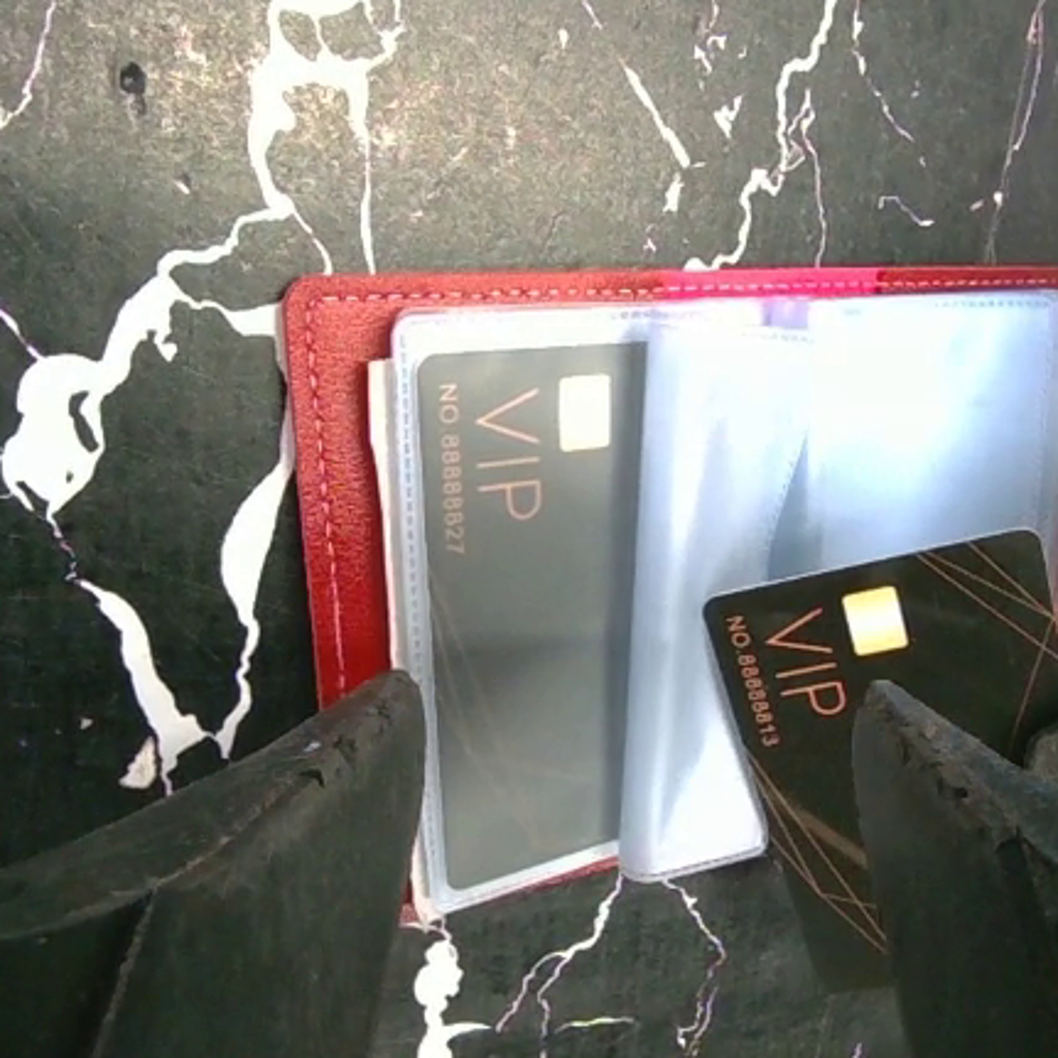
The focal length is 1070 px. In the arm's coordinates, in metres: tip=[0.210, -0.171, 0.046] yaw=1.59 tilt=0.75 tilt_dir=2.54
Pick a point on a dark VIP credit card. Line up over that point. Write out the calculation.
Dark VIP credit card: pixel (529, 413)
Where the gripper would land: (558, 641)
Gap right in the image ≈ -0.004 m
Gap up in the image ≈ 0.037 m
Image right, in the arm's axes = (cos(yaw), sin(yaw)) = (cos(1.59), sin(1.59)) = (-0.019, 1.000)
Image up, in the arm's axes = (-sin(yaw), cos(yaw)) = (-1.000, -0.019)
Move = gap right × image right + gap up × image up = -0.004 × (-0.019, 1.000) + 0.037 × (-1.000, -0.019) = (-0.037, -0.005) m
New position = tip + move = (0.210, -0.171) + (-0.037, -0.005) = (0.173, -0.176) m
Length of the move = √((-0.037)² + (-0.005)²) = 0.037 m
Lined up before the move (within 0.02 m)? 0.037 ≥ 0.02, so no
